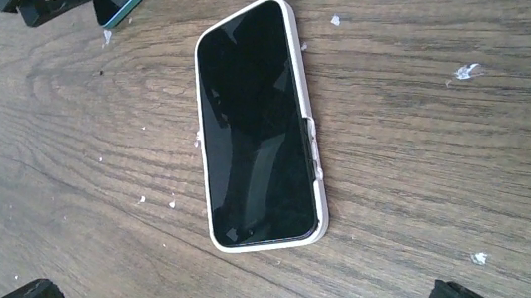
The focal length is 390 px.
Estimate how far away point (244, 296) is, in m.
0.24
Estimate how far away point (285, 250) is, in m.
0.23
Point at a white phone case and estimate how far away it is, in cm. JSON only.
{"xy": [287, 14], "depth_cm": 23.0}
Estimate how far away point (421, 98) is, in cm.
19.2
